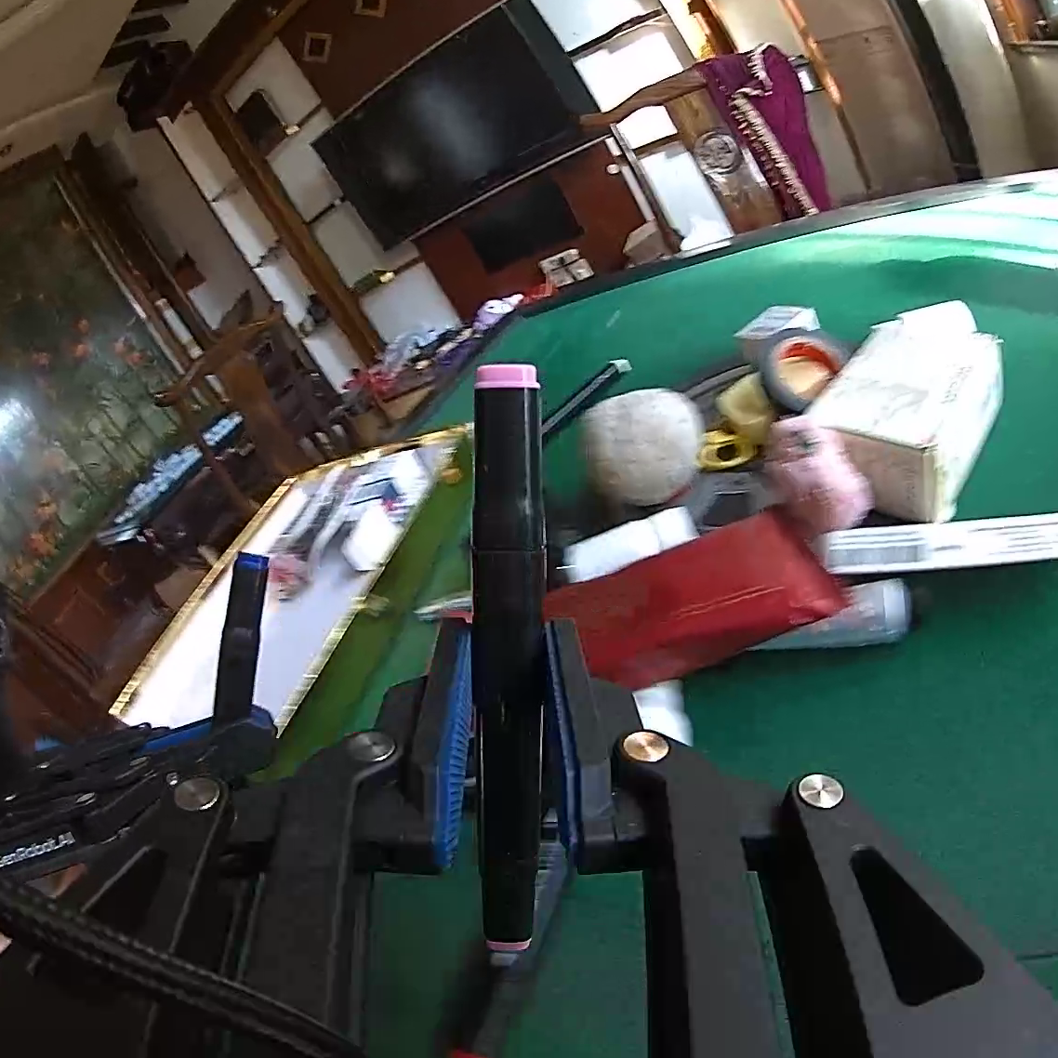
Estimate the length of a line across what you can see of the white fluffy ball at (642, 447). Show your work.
Actual size ≈ 5.9 cm
Endpoints: (585, 452), (701, 443)
Apparent size = √((701 − 585)² + (452 − 443)²) = 116 px
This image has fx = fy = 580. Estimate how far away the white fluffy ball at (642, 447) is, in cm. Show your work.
Distance from the camera = focal length × actual size / apparent size = 580 × 5.9 / 116 = 29.5 cm
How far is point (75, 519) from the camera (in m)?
2.349
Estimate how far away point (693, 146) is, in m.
0.977
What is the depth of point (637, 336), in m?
0.530
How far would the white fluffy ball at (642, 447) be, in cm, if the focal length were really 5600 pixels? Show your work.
Distance from the camera = focal length × actual size / apparent size = 5600 × 5.9 / 116 = 284.8 cm
